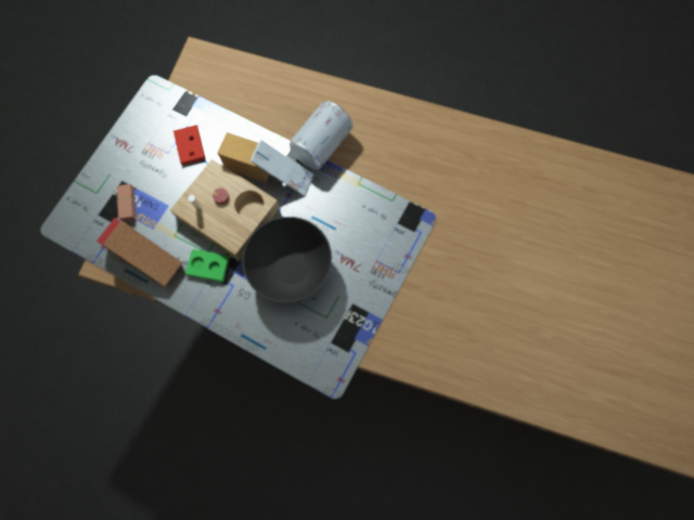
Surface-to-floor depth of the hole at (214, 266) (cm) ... 0.9
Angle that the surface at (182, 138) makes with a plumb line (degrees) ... 90
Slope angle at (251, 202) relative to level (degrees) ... 1
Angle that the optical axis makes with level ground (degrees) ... 74
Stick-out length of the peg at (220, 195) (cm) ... 1.0
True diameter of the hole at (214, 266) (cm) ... 2.0
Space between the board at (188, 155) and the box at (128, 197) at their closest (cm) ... 9.8
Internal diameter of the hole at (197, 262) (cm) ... 2.4
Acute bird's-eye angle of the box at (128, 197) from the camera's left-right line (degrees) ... 81
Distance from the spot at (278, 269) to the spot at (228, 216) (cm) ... 13.1
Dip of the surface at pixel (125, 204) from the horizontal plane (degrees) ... 1
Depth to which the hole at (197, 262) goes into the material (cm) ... 0.7
